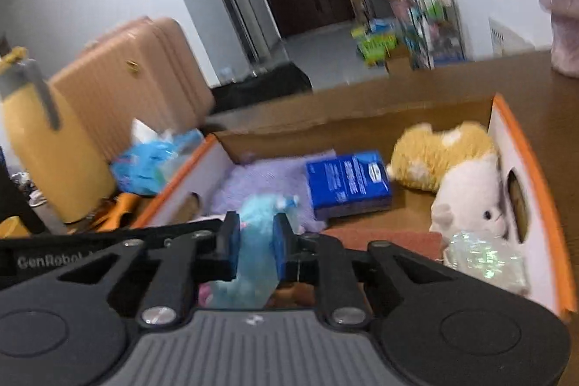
1. Would the box @ x=345, y=185 go between two walls 0.17 m apart?
yes
2. the white plush @ x=466, y=204 or the box @ x=345, y=185 nearer to camera
In the depth comparison of the white plush @ x=466, y=204 and the box @ x=345, y=185, the closer one is the white plush.
3. Estimate, in the real 3D scene, the distance from the box @ x=345, y=185 to the blue plush toy @ x=256, y=281.
A string stretched from the box @ x=345, y=185 to the blue plush toy @ x=256, y=281 would measure 0.176 m.
4. Farther one, the yellow plush @ x=422, y=156 or the blue plush toy @ x=256, y=281?
Measured from the camera, the farther of the yellow plush @ x=422, y=156 and the blue plush toy @ x=256, y=281 is the yellow plush.
